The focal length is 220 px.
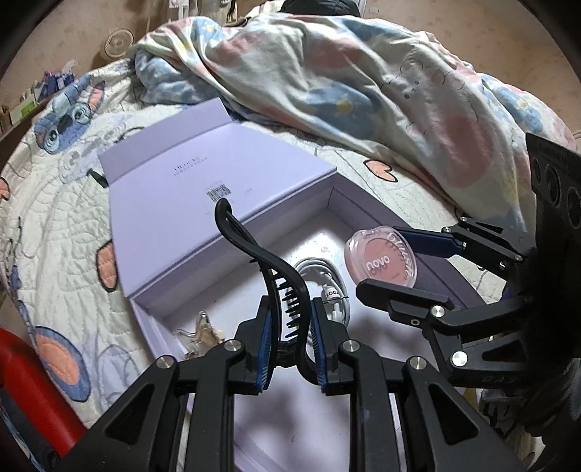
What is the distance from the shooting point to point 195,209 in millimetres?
180

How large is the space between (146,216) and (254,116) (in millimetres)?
301

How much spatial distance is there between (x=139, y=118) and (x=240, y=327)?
489 mm

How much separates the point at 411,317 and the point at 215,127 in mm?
363

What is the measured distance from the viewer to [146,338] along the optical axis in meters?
0.118

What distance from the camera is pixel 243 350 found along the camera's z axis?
77 mm

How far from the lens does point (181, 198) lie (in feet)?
0.629

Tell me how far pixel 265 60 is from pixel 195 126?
20.4 centimetres

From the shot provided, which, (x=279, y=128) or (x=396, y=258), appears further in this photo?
(x=279, y=128)

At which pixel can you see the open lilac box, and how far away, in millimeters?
(174, 232), 164 millimeters

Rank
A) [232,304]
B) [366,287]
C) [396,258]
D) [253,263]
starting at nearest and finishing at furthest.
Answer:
[366,287], [396,258], [232,304], [253,263]

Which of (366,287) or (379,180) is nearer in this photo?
(366,287)

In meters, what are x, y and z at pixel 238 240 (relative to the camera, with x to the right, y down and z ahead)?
(-0.024, -0.003, 0.105)

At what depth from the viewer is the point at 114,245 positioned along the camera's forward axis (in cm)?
15.9

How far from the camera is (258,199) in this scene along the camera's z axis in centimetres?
18.3

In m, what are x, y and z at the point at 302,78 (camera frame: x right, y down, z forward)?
(0.024, -0.311, 0.330)

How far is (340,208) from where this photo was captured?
24.0 cm

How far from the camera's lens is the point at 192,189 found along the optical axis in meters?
0.199

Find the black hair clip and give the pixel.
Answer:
(269,269)

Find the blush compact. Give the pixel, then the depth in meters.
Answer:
[381,260], 0.135 meters
